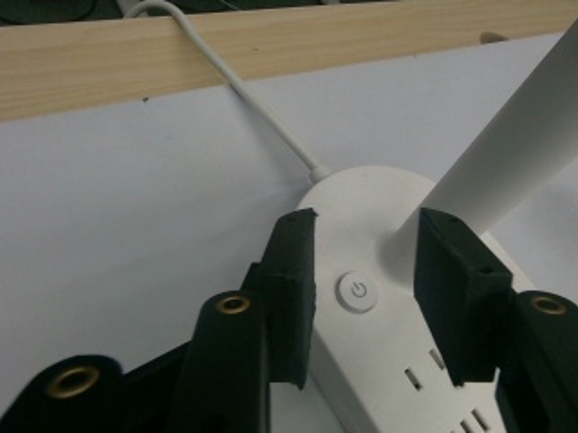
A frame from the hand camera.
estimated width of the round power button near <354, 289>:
16 millimeters.
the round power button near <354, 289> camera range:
145 millimeters.
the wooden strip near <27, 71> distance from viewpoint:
219 millimeters.
